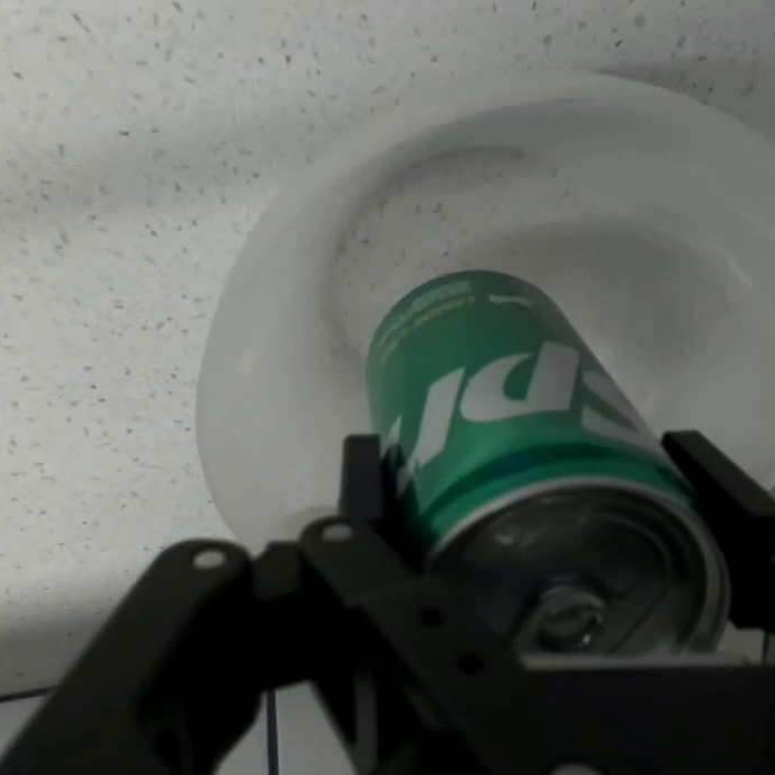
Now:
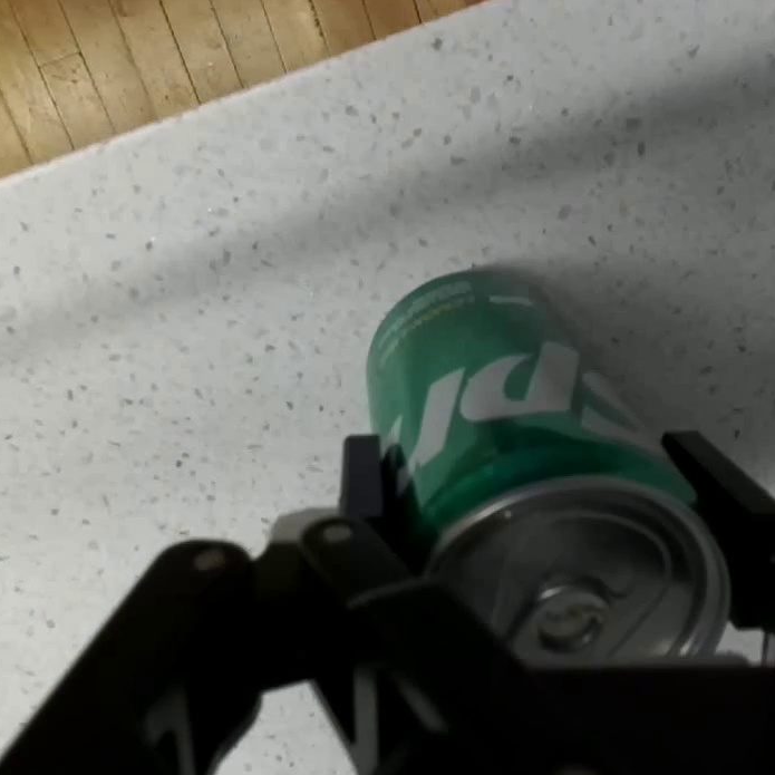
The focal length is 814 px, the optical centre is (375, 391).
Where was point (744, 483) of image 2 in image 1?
on the gripper
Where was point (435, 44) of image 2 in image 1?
out of view
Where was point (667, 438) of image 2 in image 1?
on the gripper
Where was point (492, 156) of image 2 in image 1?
out of view
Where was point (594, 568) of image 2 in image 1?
moved
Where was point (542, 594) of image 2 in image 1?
moved
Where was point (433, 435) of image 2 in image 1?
moved
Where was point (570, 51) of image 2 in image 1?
out of view
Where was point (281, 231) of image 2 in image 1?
out of view
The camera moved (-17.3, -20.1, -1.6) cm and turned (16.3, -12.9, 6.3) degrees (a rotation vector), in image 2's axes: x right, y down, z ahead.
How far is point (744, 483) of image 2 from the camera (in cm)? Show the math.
Match in image 1: it moves with the camera, so can't triangulate
Depth ≈ 14.5 cm
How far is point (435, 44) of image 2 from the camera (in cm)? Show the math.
Match in image 1: out of view, so can't triangulate
Depth ≈ 20.2 cm
